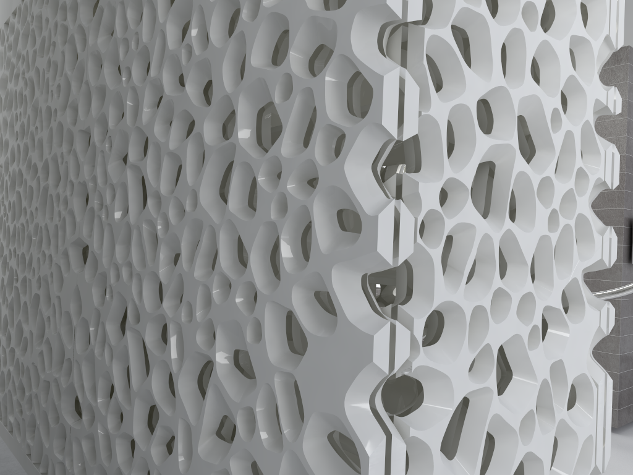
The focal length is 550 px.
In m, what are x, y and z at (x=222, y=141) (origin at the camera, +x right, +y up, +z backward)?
(-0.30, 0.31, -1.76)

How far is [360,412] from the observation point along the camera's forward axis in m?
1.23

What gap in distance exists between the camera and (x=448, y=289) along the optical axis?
1364mm

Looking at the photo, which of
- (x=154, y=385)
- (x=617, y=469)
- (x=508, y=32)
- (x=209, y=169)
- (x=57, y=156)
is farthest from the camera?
(x=617, y=469)

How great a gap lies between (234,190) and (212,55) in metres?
0.46

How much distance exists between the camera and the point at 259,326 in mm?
1560

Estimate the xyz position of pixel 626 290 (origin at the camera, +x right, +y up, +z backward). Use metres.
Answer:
(1.80, -0.31, -3.18)

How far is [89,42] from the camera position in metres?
2.72

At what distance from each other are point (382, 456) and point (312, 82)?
0.89 meters

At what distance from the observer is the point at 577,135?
1.77m

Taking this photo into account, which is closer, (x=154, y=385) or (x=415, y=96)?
(x=415, y=96)

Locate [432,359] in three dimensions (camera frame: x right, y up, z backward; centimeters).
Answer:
(28, -29, -131)

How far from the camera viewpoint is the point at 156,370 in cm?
201

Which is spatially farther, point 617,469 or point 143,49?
point 617,469

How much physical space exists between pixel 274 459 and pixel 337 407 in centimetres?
30

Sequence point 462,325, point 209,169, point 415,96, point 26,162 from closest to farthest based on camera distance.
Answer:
1. point 415,96
2. point 462,325
3. point 209,169
4. point 26,162

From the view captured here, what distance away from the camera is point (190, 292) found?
1.81 metres

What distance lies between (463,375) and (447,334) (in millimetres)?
107

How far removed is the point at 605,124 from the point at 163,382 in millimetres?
3724

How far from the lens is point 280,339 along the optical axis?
148 cm

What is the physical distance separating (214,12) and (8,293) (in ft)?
9.99

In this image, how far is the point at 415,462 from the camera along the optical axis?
52.1 inches
